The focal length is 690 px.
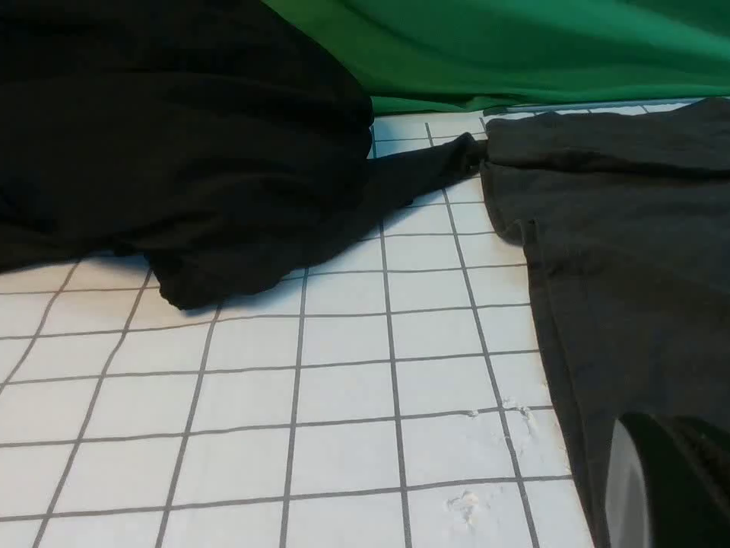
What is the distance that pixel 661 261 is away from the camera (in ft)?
1.287

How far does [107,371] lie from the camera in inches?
13.87

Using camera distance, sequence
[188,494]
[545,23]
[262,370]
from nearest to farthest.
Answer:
[188,494], [262,370], [545,23]

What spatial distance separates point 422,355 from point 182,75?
0.727 feet

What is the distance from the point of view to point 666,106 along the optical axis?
594 mm

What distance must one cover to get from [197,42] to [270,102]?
0.194 ft

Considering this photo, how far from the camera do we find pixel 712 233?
40.9 centimetres

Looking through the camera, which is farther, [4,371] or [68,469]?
[4,371]

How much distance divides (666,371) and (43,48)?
1.340 ft

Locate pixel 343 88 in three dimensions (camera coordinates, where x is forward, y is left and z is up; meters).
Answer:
(0.494, 0.015, 0.132)

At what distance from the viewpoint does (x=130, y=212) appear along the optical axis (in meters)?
0.385

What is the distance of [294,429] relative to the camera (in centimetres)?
31.1

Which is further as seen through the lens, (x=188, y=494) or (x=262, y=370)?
(x=262, y=370)

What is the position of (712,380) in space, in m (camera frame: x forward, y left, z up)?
(0.316, -0.164, -0.050)

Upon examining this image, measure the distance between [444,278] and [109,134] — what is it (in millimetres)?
208

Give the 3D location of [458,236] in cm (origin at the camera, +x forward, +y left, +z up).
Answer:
(44.1, -6.1, 2.4)

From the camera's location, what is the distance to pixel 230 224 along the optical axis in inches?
14.89

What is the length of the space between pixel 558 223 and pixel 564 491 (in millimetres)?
211

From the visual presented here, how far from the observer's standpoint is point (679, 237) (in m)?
0.405

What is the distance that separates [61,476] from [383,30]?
44.1 centimetres

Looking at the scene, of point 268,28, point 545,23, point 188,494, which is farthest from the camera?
point 545,23

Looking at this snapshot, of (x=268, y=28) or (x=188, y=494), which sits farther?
(x=268, y=28)

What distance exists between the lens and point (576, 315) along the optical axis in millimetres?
363
